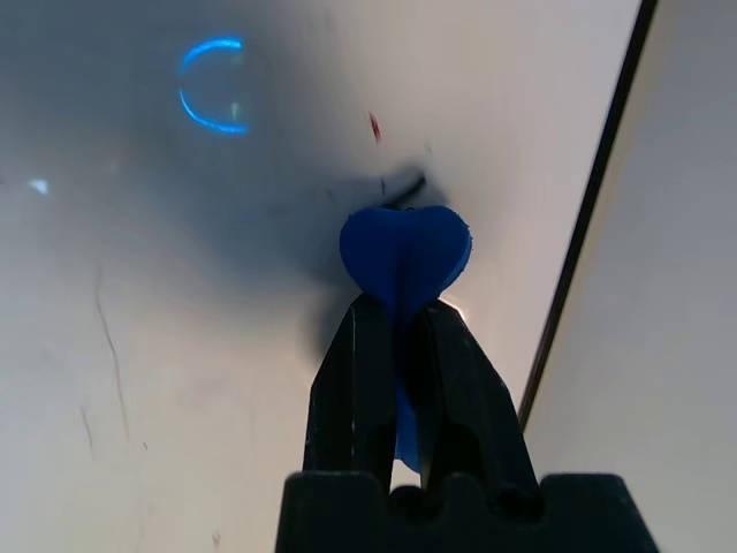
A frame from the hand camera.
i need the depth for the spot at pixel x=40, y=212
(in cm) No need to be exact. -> 11 centimeters.
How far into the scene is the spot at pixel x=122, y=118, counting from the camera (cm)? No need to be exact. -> 11 centimeters.
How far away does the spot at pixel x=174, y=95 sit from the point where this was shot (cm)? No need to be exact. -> 11 centimeters.
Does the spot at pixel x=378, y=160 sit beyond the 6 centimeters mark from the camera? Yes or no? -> Yes.
